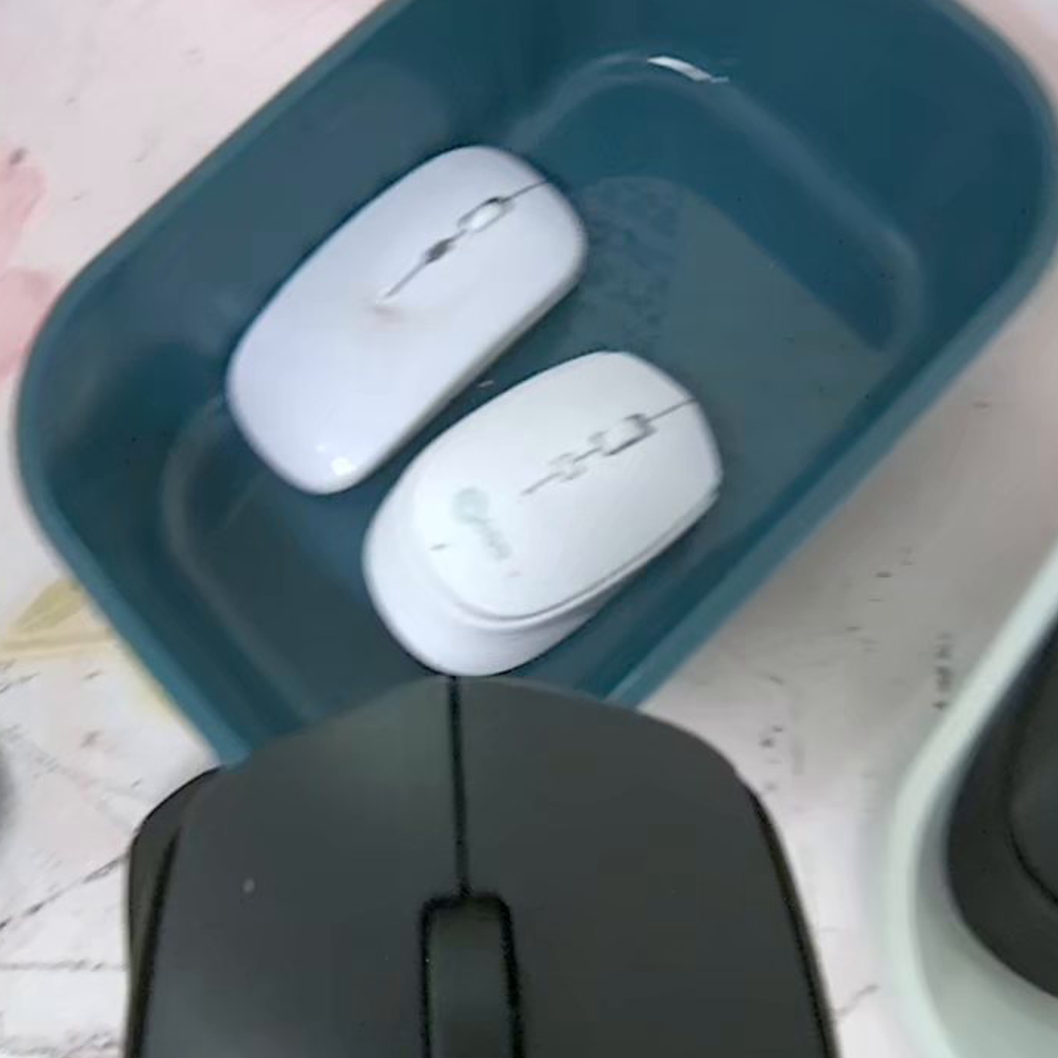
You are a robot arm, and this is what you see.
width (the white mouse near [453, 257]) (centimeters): 5.7
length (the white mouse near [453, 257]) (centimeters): 11.1
